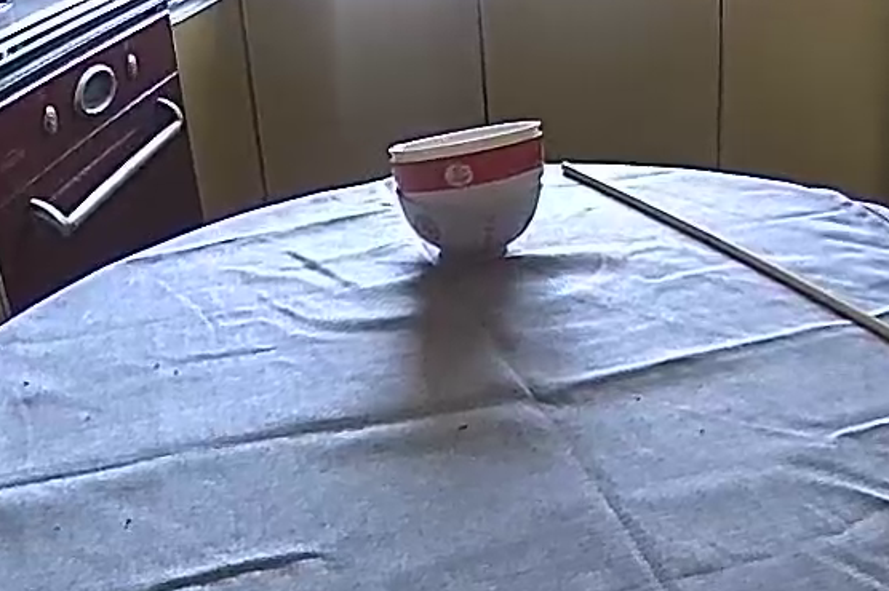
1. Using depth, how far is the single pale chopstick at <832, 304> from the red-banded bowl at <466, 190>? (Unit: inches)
11.0 inches.
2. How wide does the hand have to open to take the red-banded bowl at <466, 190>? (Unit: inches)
4.2 inches.
